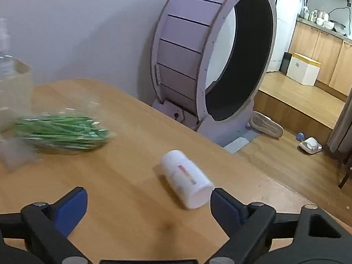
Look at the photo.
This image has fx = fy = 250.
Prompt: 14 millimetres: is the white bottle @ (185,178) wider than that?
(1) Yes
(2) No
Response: (1)

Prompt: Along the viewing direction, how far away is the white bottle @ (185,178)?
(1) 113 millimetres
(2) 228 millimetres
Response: (2)

